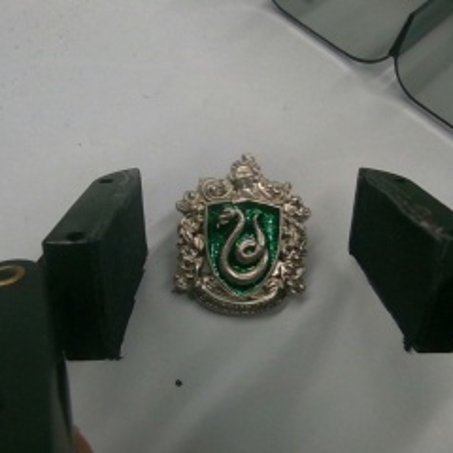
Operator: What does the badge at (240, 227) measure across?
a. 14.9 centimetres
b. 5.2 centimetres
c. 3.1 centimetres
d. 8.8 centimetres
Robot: c
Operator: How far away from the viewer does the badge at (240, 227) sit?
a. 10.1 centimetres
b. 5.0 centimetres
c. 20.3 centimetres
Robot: a
